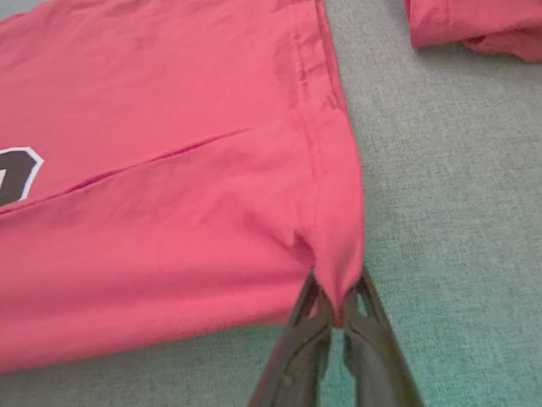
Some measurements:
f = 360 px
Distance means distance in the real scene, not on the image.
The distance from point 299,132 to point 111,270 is 8.6cm.
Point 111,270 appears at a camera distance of 13.2cm.
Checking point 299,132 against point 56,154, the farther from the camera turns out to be point 56,154.
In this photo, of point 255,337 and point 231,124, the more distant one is point 231,124.
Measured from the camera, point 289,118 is 16.0cm away.
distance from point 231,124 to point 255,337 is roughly 9.4cm
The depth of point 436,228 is 13.3cm.
